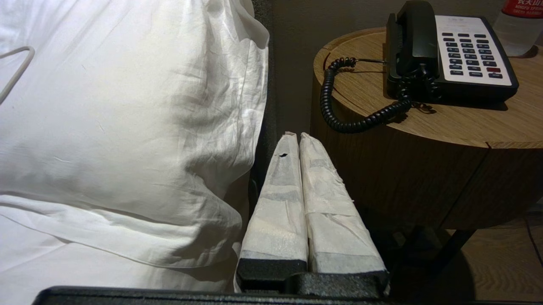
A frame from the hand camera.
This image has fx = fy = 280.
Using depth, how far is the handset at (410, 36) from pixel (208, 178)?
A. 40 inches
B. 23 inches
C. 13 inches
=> C. 13 inches
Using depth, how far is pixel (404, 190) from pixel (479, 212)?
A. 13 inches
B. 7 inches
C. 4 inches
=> C. 4 inches
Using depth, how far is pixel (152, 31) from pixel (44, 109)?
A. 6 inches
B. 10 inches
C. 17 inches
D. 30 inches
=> A. 6 inches
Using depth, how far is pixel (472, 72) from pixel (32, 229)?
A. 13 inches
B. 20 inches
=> B. 20 inches
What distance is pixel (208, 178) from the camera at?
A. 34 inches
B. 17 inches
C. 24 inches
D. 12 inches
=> D. 12 inches
